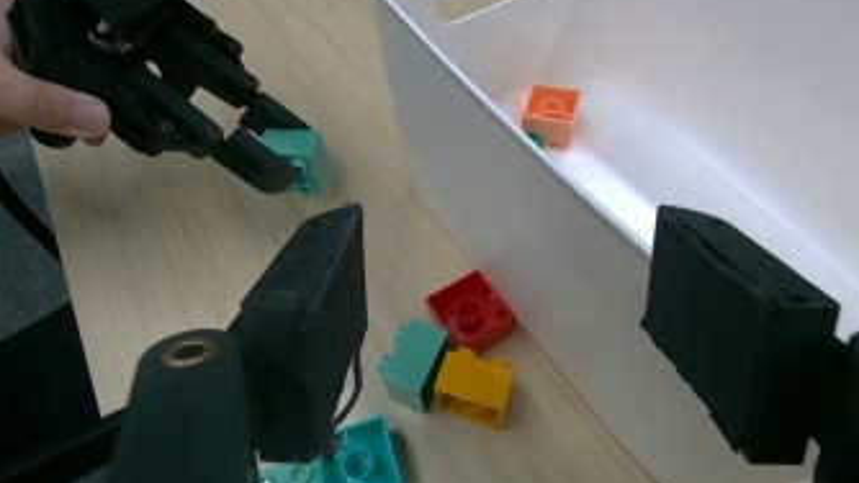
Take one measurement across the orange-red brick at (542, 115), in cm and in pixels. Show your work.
Real size ~ 3.2 cm
Opposite edges: (523, 113), (574, 119)
Size in the image = sqrt((574 - 523)**2 + (119 - 113)**2) = 51 px
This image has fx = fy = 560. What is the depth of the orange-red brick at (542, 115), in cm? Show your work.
Depth = focal length * real size / size in the image = 560 * 3.2 / 51 = 35.1 cm
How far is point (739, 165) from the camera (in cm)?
32.6
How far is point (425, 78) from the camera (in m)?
0.215
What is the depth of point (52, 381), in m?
0.356
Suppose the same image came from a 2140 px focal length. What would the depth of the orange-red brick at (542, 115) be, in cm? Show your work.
Depth = focal length * real size / size in the image = 2140 * 3.2 / 51 = 134.3 cm
